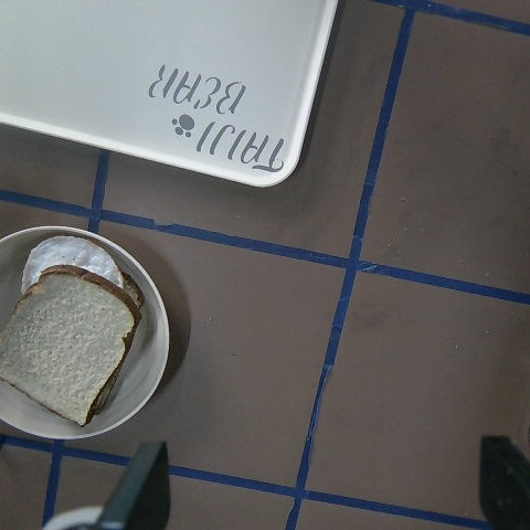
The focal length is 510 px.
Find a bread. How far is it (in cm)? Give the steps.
Position in the image: (63, 345)
Edge pixels: (15, 307), (120, 369)
Apparent span = √((120 - 15)² + (369 - 307)²) = 122 px
True span ≈ 10.4 cm
Distance from the camera = focal length · true span / apparent span = 510 · 10.4 / 122 = 43.5 cm
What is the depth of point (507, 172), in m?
0.474
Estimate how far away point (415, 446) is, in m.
0.511
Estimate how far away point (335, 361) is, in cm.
49.8
